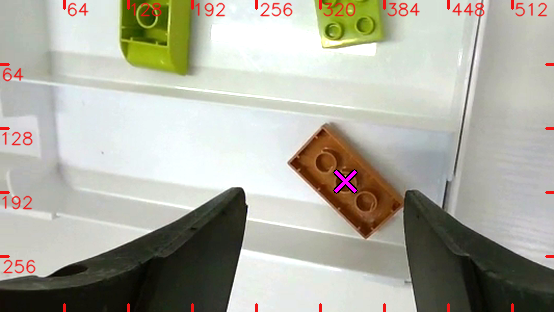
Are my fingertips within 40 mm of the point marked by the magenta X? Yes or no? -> no
